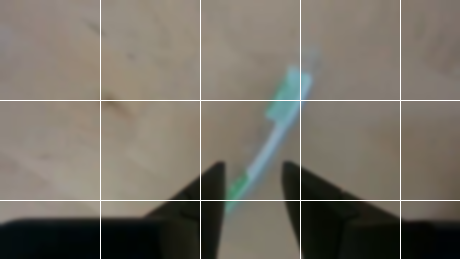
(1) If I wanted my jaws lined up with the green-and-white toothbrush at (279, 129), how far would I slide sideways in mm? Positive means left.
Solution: -20
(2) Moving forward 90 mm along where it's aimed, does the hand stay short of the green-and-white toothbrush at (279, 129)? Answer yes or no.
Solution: No
